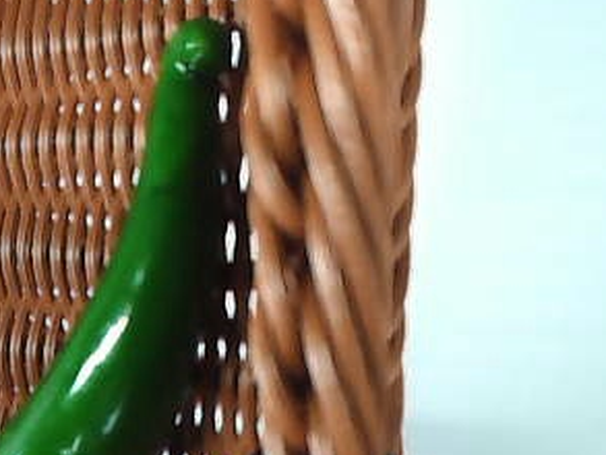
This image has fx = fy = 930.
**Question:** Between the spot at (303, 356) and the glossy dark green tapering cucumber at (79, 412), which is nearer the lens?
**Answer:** The spot at (303, 356) sits closer.

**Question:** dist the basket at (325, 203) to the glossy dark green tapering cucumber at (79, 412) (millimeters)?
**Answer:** Straight line: 86 millimeters.

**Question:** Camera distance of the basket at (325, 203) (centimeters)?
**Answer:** Around 9.7 centimeters.

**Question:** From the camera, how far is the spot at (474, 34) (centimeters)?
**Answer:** Roughly 36.0 centimeters from the viewpoint.

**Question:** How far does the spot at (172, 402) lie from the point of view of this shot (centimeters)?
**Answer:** I'd say 17.1 centimeters.

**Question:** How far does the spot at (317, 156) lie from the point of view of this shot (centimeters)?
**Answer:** Somewhere near 9.7 centimeters.

